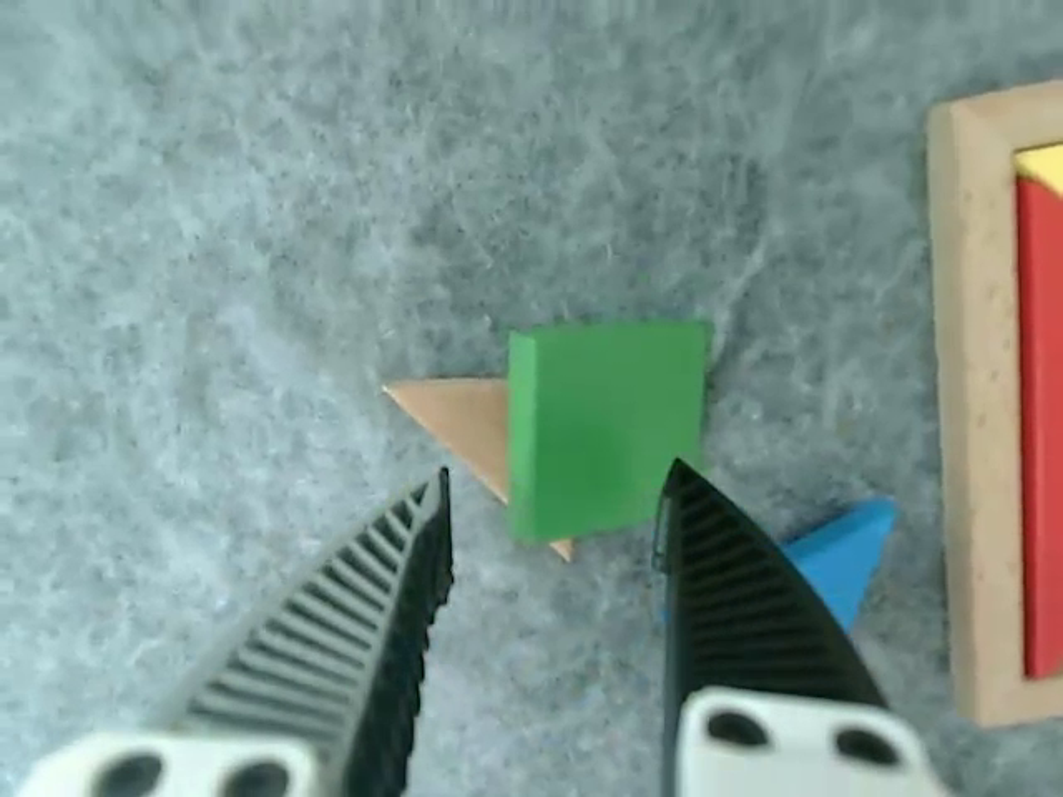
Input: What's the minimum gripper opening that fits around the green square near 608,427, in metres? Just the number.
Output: 0.034
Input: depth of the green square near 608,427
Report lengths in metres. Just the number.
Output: 0.124
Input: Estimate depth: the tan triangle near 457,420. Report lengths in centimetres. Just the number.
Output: 12.9
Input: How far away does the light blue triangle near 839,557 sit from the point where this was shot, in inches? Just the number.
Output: 5.3
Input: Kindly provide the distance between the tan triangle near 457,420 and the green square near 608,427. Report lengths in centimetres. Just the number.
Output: 2.6
